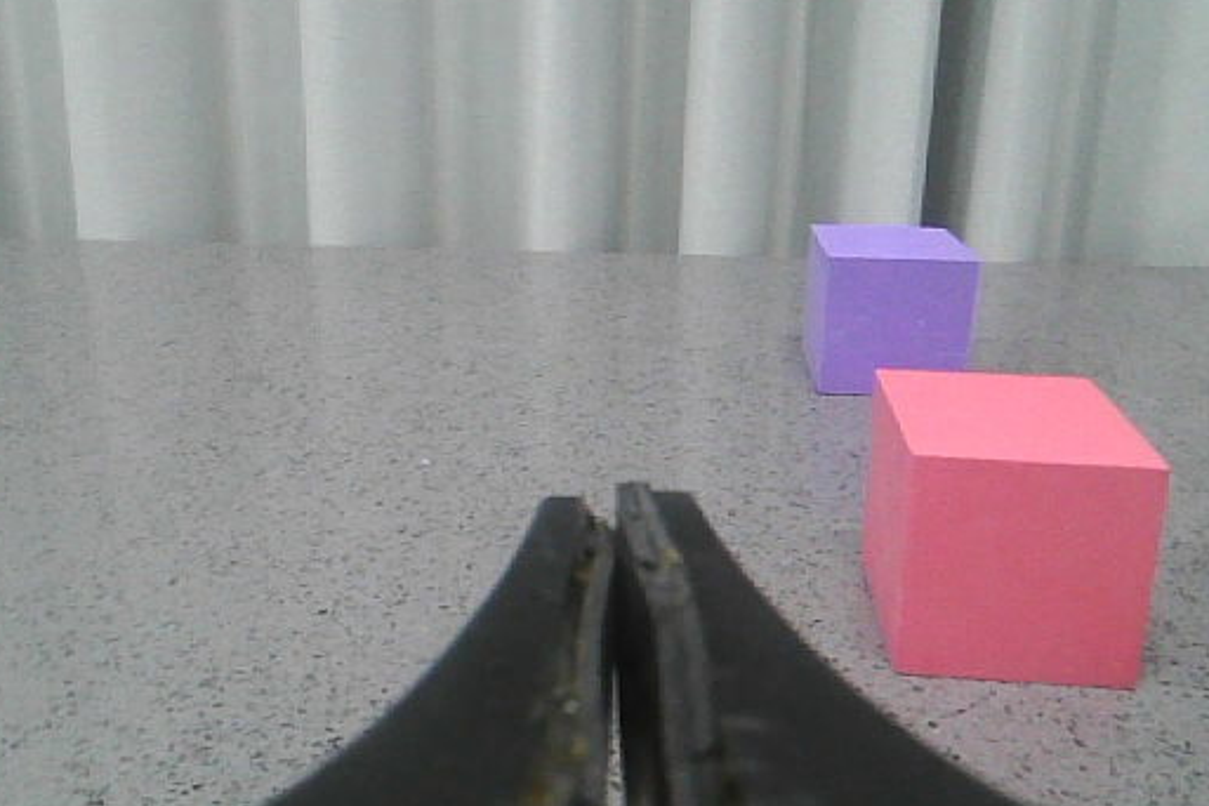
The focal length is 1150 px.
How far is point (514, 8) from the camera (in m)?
0.688
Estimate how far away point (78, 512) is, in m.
0.372
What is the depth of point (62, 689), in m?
0.282
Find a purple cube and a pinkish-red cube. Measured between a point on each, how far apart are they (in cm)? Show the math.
Purple cube: at (894, 291), depth ~ 46.9 cm
Pinkish-red cube: at (1019, 496), depth ~ 27.7 cm
Difference in the image plane ~ 5.5 cm
Depth difference = 46.9 - 27.7 = 19.2 cm
Straight-line distance = sqrt(difference in the image plane**2 + depth difference**2) = sqrt(5.5**2 + 19.2**2) = 20.0 cm
